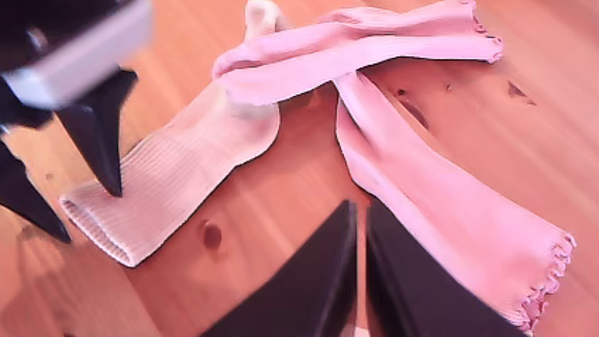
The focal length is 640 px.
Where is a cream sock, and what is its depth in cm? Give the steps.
Position in the image: (174, 161)
Edges: (90, 237), (263, 106)
Apparent span = √((263 − 90)² + (237 − 106)²) = 217 px
Real span ≈ 14.0 cm
Depth = focal length × real span / apparent span = 640 × 14.0 / 217 = 41.3 cm
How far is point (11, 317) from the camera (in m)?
0.367
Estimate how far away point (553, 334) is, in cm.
39.4
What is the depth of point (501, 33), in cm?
56.3
